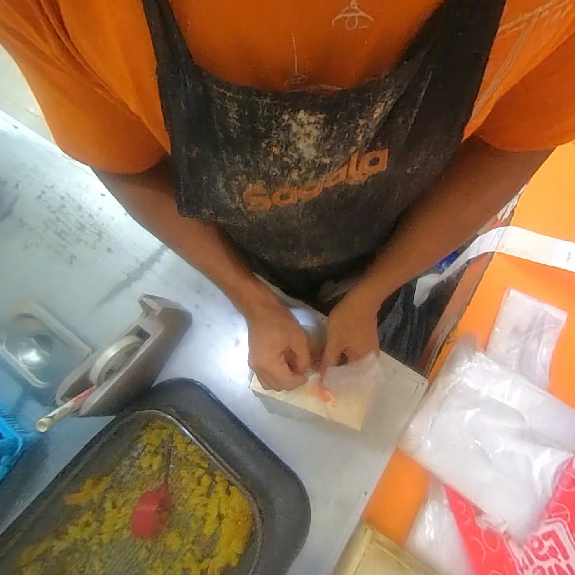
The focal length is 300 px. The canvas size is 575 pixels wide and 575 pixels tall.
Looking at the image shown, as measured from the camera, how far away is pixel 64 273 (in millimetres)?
589

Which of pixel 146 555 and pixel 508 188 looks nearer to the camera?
pixel 508 188

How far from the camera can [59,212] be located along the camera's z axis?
0.622 metres

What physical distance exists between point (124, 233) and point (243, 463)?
0.483 m

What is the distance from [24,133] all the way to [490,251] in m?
1.035

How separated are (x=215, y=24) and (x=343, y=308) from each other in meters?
0.319

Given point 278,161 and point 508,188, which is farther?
point 508,188

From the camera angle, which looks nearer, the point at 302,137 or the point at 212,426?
the point at 302,137

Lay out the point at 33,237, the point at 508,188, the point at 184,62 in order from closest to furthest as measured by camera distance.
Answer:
the point at 184,62 → the point at 508,188 → the point at 33,237

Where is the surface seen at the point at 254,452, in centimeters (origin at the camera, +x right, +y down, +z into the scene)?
(-5.3, 26.5, 48.5)

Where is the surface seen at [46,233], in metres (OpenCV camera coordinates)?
(-0.484, -0.109, 0.608)

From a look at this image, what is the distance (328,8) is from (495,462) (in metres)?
0.579

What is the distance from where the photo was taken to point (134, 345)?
1.498 ft

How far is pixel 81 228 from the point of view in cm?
60.6

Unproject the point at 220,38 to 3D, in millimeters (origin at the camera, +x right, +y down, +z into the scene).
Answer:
(-36, -136, 165)

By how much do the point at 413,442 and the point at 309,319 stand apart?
251mm

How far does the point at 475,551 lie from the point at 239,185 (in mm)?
574

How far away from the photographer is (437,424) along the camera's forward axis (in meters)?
0.479

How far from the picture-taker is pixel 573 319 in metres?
0.561

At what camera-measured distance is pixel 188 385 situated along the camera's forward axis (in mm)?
516

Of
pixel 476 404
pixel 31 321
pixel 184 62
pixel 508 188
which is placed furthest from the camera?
pixel 31 321

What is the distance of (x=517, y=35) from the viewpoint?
0.561ft

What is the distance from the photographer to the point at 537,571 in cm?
42.4
